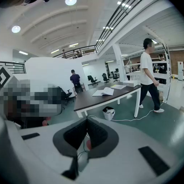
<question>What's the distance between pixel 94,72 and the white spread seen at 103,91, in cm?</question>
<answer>The direct distance between pixel 94,72 and the white spread seen at 103,91 works out to 520.0 cm.</answer>
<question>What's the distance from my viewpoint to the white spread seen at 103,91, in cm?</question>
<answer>The z-distance from the camera to the white spread seen at 103,91 is 88.9 cm.</answer>
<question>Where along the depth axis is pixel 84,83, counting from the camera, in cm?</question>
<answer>Pixel 84,83 is at a depth of 327.6 cm.</answer>
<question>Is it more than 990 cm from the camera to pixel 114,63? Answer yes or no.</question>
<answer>No</answer>
